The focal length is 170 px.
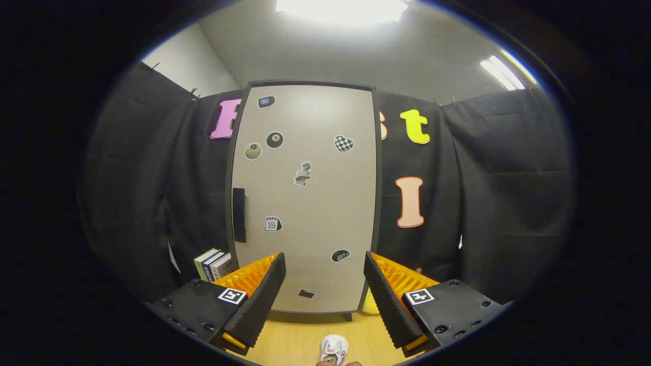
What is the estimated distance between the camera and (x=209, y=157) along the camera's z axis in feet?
2.435

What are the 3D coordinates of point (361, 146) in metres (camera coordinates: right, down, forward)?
(0.075, -0.118, 0.382)

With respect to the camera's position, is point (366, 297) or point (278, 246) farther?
point (366, 297)

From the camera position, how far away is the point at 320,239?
37.7 centimetres

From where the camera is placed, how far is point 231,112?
2.504ft

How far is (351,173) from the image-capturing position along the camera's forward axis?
38.1 cm

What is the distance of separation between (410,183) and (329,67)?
4.762 ft

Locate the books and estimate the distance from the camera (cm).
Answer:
(214, 264), 43.7 cm

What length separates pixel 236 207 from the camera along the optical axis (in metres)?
0.340

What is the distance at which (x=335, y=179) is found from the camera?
378mm

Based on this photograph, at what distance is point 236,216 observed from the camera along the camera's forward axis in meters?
0.339

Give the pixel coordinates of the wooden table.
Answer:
(295, 340)

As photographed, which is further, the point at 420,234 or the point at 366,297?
the point at 420,234

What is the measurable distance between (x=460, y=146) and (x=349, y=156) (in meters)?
0.732

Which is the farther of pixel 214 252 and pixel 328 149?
pixel 214 252

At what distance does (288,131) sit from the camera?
363 mm

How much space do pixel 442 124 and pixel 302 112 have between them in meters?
0.846

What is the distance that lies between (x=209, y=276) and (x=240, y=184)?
1.538 feet

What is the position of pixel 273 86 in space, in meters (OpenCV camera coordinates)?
(-0.154, -0.322, 0.352)
